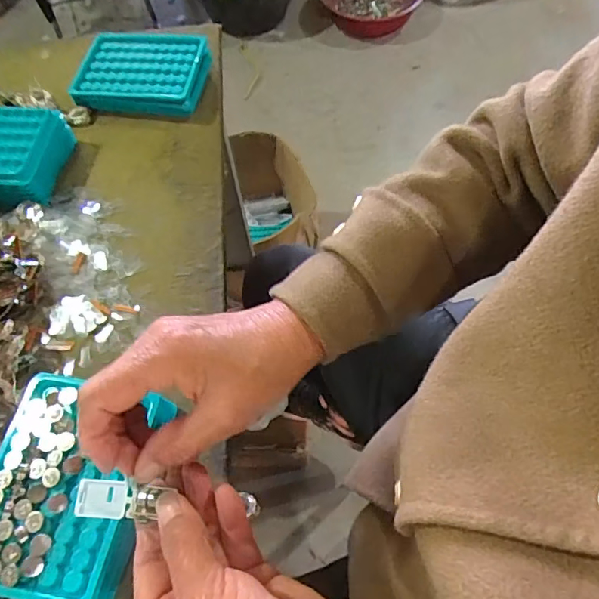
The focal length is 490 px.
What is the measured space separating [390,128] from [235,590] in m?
1.565

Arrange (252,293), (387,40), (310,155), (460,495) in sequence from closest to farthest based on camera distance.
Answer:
(460,495)
(252,293)
(310,155)
(387,40)

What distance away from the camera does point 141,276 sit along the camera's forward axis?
1.378 feet

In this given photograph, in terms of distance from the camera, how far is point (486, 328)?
224 mm

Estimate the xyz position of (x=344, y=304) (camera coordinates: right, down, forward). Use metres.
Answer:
(0.026, 0.003, 0.278)

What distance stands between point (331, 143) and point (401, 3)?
707 millimetres

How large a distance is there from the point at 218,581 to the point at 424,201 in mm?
235

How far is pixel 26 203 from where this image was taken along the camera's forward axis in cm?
44.1

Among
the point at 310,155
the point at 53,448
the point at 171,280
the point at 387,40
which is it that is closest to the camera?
the point at 53,448

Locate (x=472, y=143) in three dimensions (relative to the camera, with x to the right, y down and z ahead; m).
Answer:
(0.110, -0.099, 0.306)

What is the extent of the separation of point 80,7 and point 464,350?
6.390 ft

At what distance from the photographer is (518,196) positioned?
0.297 meters

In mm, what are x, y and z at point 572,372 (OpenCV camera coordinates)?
(105, 28, 185)

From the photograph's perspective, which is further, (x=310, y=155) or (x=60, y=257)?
(x=310, y=155)

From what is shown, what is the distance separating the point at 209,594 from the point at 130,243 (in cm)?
30.1

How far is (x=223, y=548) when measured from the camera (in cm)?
26.9

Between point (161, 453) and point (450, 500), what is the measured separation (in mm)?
142

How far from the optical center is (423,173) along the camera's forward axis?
0.310m

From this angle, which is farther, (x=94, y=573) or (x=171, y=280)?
(x=171, y=280)

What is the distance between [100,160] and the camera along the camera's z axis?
1.589 ft

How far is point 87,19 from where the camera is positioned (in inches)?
67.08

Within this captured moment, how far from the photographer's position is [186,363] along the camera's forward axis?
24.3 cm
